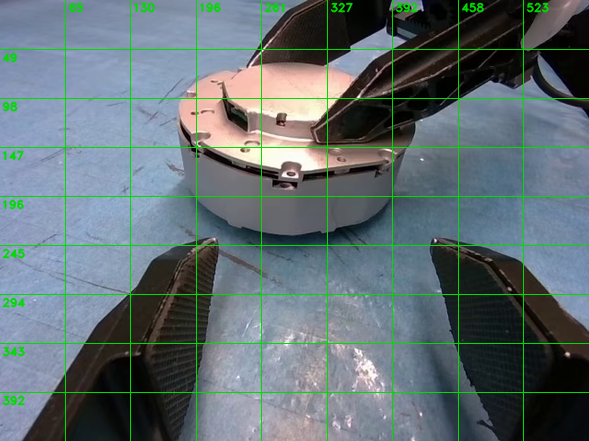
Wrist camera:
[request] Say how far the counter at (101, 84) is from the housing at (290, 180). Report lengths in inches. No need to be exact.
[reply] 8 in.
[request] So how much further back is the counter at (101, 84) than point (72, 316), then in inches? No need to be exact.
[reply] 5 in.
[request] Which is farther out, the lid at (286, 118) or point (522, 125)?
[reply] Point (522, 125).
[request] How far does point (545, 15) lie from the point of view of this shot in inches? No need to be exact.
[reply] 4 in.
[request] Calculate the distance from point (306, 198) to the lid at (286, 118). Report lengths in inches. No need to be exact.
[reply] 1 in.
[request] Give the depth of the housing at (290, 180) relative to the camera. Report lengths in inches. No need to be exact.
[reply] 5 in.
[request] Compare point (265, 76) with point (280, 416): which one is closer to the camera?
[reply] Point (280, 416).
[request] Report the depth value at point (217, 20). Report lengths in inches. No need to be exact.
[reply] 15 in.
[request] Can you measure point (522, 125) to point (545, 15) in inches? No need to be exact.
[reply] 6 in.
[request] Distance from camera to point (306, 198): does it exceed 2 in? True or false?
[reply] True.
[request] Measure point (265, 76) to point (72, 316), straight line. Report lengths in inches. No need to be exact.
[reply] 4 in.
